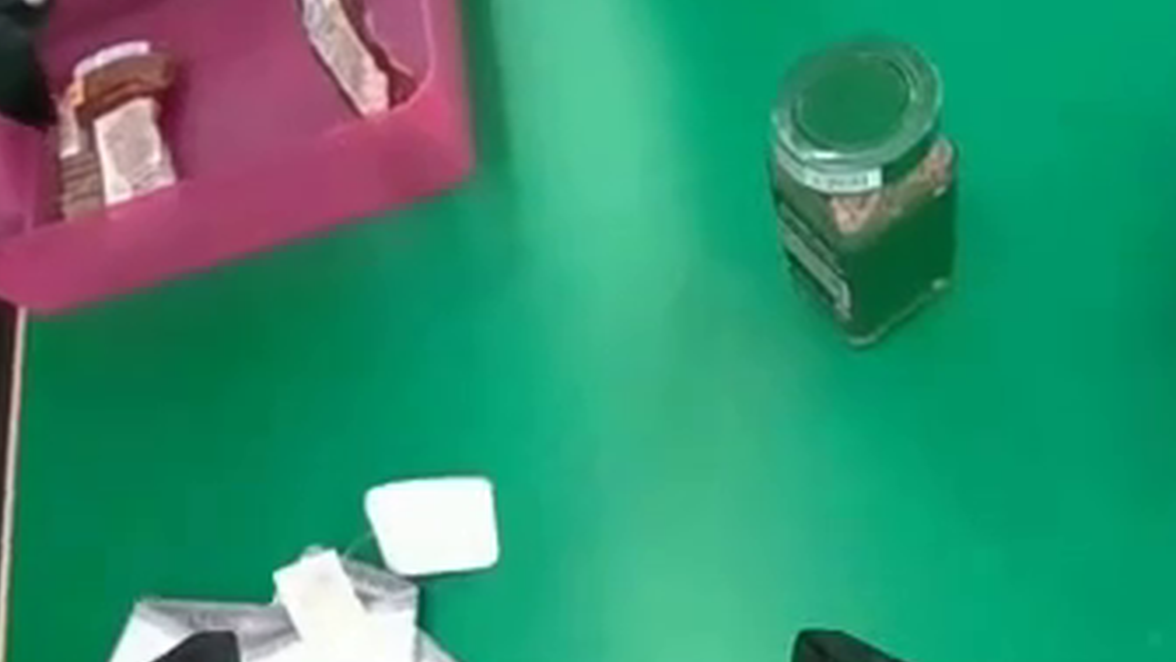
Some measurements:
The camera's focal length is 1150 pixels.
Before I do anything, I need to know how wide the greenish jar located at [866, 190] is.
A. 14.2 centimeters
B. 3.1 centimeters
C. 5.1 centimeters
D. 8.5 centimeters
C.
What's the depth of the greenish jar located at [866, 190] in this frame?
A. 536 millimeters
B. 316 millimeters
B.
